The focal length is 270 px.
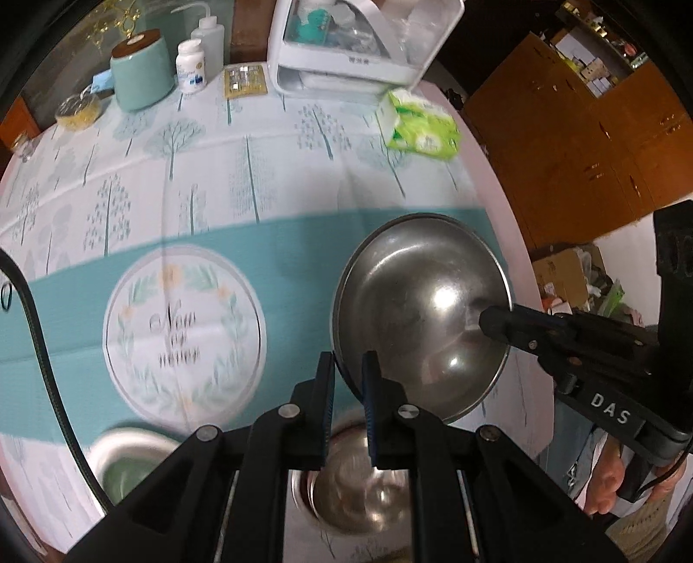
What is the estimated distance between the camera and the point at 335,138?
350 millimetres

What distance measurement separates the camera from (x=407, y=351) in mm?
148

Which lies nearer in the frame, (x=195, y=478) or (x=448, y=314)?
(x=195, y=478)

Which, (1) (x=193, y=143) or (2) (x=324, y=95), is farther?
(2) (x=324, y=95)

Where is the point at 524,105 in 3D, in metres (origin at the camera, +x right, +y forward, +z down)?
(1.169, 1.102, -1.222)

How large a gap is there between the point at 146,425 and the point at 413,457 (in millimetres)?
289

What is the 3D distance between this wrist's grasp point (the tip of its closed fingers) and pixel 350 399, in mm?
166

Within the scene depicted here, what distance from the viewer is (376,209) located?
339 mm

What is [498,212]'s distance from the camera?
1.376 ft

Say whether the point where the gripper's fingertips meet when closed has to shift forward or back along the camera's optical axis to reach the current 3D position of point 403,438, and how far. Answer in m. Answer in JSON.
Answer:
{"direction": "back", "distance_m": 0.063}

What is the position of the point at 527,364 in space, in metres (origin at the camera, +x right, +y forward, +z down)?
(0.311, 0.365, 0.121)

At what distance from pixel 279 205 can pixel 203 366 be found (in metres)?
0.203

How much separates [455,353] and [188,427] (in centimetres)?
26.2

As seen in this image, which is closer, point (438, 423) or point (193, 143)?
point (438, 423)

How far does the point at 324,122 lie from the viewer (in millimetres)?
353

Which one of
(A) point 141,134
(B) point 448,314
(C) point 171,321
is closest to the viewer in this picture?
(B) point 448,314

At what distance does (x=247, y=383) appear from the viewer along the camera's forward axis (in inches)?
9.81

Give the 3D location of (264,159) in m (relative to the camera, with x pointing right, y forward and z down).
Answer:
(-0.106, 0.311, -0.177)

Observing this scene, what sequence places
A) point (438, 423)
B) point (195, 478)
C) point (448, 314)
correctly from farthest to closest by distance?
point (448, 314), point (438, 423), point (195, 478)

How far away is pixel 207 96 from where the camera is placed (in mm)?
308

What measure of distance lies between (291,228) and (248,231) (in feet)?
0.166

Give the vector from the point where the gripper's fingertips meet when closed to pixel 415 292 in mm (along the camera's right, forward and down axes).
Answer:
(41, 20, -35)

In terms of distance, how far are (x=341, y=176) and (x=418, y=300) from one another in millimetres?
250

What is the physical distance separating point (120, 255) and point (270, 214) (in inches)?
7.70

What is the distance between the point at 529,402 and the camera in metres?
0.354

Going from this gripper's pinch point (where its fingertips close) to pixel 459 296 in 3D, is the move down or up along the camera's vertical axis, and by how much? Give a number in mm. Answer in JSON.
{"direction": "up", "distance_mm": 33}

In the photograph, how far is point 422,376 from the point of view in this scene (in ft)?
0.472
